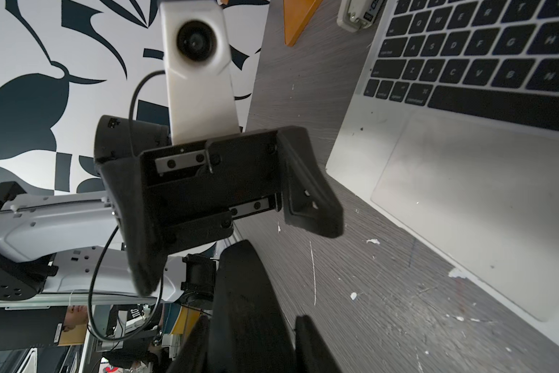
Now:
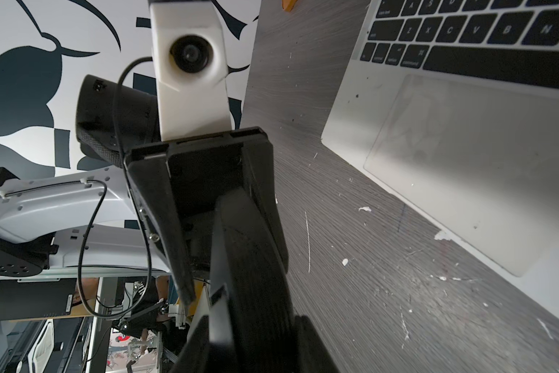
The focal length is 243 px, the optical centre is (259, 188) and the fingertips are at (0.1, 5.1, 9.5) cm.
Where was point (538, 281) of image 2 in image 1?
out of view
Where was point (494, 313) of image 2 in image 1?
[519, 359]
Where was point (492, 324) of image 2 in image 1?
[517, 371]
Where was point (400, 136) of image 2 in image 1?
[407, 168]
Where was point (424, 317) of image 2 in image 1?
[442, 360]
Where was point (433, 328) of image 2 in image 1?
out of view
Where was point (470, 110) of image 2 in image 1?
[478, 148]
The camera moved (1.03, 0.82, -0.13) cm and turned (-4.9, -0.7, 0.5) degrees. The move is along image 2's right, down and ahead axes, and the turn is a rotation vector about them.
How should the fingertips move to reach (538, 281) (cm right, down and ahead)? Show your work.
Same point in image 1: out of view, so can't triangulate
Depth by eye ≈ 13.0 cm
Right of the camera ≈ 15.0 cm
Down from the camera ≈ 4.6 cm
From the fingertips = (right, down, depth) − fingertips = (15.0, 4.6, 13.0) − (0.1, 5.1, 9.5) = (14.9, -0.5, 3.5) cm
If I closed now, would that point be between the fingertips? no
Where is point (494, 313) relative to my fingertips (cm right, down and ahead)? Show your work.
Same point in image 1: (519, 359)
Lens distortion: small
Without the rotation = (519, 359) rotated by (4.9, 0.7, -0.5) degrees = (513, 329)
Disparity in x = 513 − 494 = 19 px
Pixels from centre = 513 − 259 = 254 px
Depth = (focal length × move right − pixels from centre × move ahead) ÷ disparity = (243 × 1.03 − 254 × (-0.13)) ÷ 19 = (250.29 − (-33.02)) ÷ 19 = 283.31 ÷ 19 = 14.9 cm
Right of the camera ≈ 14.5 cm
Down from the camera ≈ 7.1 cm
From the fingertips = (right, down, depth) − fingertips = (14.5, 7.1, 14.9) − (0.1, 5.1, 9.5) = (14.4, 2.0, 5.4) cm
If I closed now, would that point be between the fingertips? no
